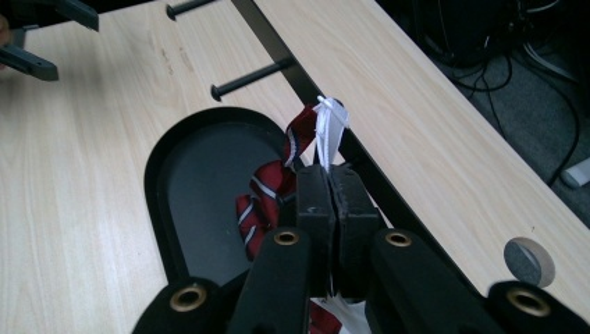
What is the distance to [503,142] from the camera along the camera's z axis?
0.369m

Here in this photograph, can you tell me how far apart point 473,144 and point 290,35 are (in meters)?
0.288

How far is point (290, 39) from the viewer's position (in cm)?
43.7

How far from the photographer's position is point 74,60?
1.334 feet

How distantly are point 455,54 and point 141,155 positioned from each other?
4.468ft

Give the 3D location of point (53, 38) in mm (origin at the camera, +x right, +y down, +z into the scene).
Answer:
(-341, -182, 425)

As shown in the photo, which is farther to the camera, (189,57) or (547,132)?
(547,132)

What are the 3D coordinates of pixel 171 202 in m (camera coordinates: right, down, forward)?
(-0.128, 0.037, 0.316)

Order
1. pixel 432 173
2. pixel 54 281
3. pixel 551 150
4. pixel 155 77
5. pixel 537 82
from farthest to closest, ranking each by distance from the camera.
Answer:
pixel 537 82, pixel 551 150, pixel 155 77, pixel 432 173, pixel 54 281

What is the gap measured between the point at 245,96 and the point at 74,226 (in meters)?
0.234

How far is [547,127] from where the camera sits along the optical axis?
1236 mm

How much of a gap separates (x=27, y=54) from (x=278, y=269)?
13.62 inches

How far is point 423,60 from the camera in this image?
1.407 feet

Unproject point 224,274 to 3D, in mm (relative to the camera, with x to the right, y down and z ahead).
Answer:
(-66, 102, 284)

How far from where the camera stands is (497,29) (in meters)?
1.285

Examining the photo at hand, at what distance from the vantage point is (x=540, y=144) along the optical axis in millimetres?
1198

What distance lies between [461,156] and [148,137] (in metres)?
0.371

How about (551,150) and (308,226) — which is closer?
(308,226)

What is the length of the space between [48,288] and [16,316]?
0.095ft

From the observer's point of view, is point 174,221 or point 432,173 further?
point 432,173

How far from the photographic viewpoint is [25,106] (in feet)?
1.211

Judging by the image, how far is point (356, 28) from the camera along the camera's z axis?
45.4 cm

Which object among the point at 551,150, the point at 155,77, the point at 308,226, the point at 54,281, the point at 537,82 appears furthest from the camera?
the point at 537,82
